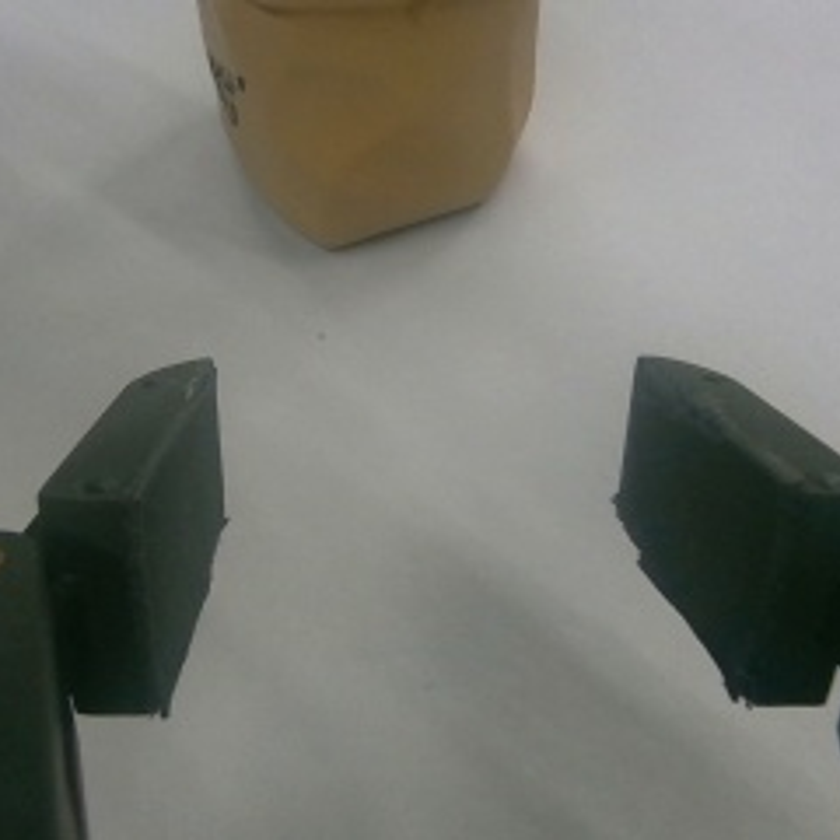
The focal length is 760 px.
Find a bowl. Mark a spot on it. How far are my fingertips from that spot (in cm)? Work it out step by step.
Where the fingertips would meet: at (429, 463), depth: about 11.2 cm
Bowl: at (372, 113), depth: about 14.9 cm
Forward = object depth - fingertip depth = 14.9 - 11.2 = 3.7 cm
Right of the fingertips: about -0.8 cm
Down from the fingertips: about -6.7 cm
Total distance = sqrt(forward^2 + right^2 + down^2) = sqrt(3.7^2 + (-0.8)^2 + (-6.7)^2) = 7.7 cm
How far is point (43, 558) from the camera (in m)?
0.071
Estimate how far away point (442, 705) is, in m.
0.125
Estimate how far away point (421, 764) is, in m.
0.120
